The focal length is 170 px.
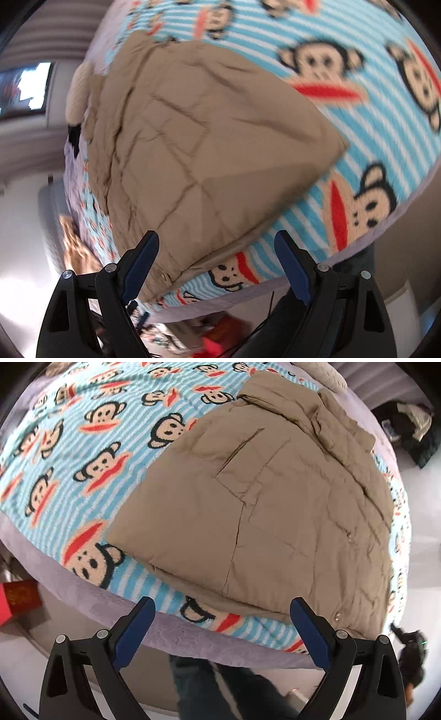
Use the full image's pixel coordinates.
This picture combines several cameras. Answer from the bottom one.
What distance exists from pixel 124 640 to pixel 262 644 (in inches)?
6.28

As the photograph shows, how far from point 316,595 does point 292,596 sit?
38 mm

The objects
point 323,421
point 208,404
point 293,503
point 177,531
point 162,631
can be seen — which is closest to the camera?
point 177,531

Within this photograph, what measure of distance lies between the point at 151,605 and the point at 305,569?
6.17 inches

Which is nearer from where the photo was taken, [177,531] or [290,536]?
[177,531]

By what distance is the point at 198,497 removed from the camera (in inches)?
5.97

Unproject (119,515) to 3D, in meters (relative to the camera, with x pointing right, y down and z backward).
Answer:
(-0.091, -0.031, -0.129)

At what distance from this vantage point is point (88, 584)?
0.14 metres

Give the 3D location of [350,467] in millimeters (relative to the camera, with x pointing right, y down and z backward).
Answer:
(273, -176, -255)

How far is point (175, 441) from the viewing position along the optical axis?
0.531 feet

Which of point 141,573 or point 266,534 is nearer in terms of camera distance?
point 141,573

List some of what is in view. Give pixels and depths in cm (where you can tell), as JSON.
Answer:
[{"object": "tan quilted jacket", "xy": [275, 505], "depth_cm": 17.8}, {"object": "monkey-print blanket", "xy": [82, 452]}, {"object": "lilac bed", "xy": [193, 640], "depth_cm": 16.9}, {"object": "red box", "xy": [16, 596]}]

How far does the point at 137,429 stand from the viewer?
174 mm

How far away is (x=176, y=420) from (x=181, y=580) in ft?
0.74

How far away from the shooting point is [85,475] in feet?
0.48

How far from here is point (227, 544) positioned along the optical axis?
15.2 centimetres

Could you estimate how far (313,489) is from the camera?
0.20 meters

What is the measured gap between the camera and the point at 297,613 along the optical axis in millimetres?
93
